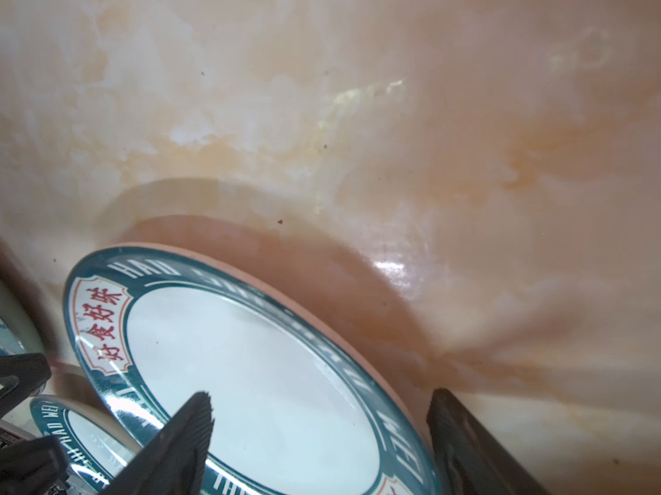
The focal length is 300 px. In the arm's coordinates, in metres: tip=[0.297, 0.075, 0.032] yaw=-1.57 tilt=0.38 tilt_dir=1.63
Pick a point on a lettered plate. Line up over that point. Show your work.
Lettered plate: pixel (176, 325)
Where the gripper would land: (329, 371)
Gap right in the picture ≈ -0.073 m
Gap up in the picture ≈ -0.006 m, after correcting for the viewing angle (in raw pixels, the point is above the landing spot)
Picture right, in the arm's axes = (cos(yaw), sin(yaw)) = (cos(-1.57), sin(-1.57)) = (0.001, -1.000)
Picture up, in the arm's axes = (-sin(yaw), cos(yaw)) = (1.000, 0.001)
Move = gap right × picture right + gap up × picture up = -0.073 × (0.001, -1.000) + (-0.006) × (1.000, 0.001) = (-0.006, 0.073) m
Target = tip + move = (0.297, 0.075) + (-0.006, 0.073) = (0.291, 0.148) m
Length of the move = √((-0.006)² + 0.073²) = 0.073 m
Lined up before moving (within 0.02 m)? 0.073 ≥ 0.02, so no
